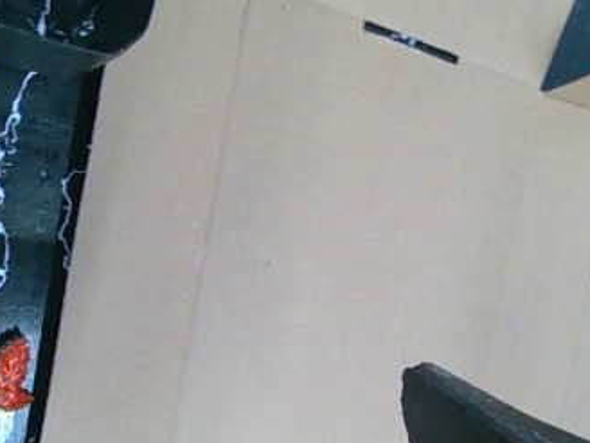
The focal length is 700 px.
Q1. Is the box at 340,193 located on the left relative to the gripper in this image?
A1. No.

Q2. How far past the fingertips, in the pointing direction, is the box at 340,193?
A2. 157 mm.

